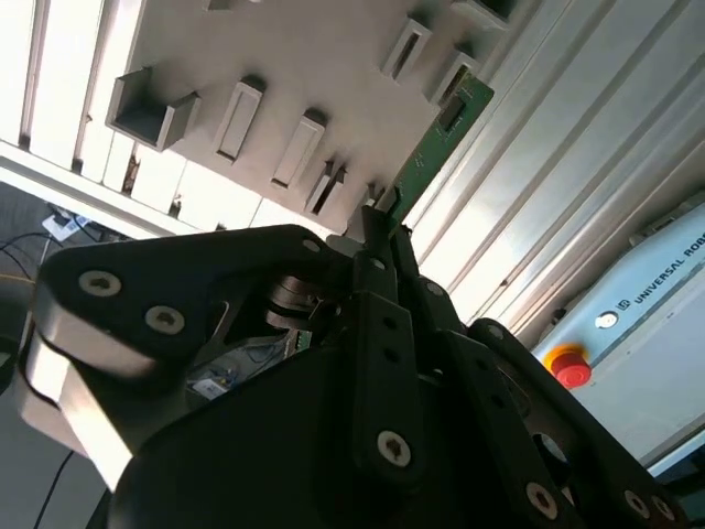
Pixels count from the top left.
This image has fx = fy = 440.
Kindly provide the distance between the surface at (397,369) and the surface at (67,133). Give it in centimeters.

approximately 35.0 centimeters

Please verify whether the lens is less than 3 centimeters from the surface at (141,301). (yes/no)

no

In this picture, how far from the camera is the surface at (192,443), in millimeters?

approximately 60 millimeters

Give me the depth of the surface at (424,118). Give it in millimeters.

approximately 306 millimeters

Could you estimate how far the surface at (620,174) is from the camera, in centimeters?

approximately 32.7 centimeters

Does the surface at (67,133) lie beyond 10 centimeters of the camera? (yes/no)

yes

